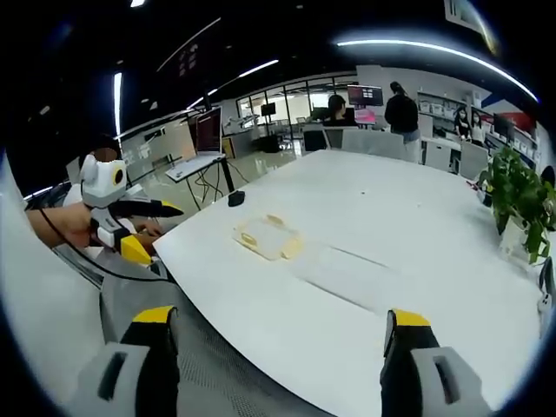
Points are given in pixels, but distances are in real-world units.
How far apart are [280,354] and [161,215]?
0.307m

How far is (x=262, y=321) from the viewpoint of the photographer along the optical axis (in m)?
0.274

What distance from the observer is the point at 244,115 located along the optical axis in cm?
530.6

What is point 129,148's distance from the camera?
3803mm

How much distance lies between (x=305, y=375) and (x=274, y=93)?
19.877 ft

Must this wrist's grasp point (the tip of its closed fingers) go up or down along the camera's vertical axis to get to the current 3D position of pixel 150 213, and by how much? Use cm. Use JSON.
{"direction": "up", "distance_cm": 6.9}

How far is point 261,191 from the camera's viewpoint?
726mm

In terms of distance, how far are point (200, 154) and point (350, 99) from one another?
2506 mm

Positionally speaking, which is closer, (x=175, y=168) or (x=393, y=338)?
(x=393, y=338)

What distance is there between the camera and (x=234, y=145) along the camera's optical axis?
179.03 inches

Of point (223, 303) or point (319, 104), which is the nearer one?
point (223, 303)

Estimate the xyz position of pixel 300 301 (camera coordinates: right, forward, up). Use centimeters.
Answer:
(3.7, 29.9, -14.1)

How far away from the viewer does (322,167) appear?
89.0cm

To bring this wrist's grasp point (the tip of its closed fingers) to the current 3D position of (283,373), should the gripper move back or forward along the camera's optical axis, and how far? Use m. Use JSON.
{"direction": "forward", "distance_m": 0.063}

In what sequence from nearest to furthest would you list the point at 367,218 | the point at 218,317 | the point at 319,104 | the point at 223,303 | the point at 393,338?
the point at 393,338
the point at 218,317
the point at 223,303
the point at 367,218
the point at 319,104

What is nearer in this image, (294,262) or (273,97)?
(294,262)

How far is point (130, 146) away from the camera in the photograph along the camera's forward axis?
3.829 meters

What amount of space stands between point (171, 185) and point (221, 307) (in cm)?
440.7

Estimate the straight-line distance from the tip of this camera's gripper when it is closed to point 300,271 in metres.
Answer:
0.236

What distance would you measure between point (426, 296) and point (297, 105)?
18.231ft

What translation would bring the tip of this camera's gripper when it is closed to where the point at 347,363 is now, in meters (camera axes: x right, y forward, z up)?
(0.085, 0.060, -0.147)

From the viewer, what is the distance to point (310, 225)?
0.482m

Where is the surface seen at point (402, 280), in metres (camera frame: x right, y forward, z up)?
(0.239, 0.282, -0.115)

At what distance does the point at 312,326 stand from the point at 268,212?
386mm

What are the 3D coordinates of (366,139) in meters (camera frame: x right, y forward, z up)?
(0.574, 1.024, 0.536)

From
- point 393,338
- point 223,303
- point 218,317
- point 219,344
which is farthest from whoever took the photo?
point 223,303

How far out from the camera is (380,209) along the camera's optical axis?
0.490 meters
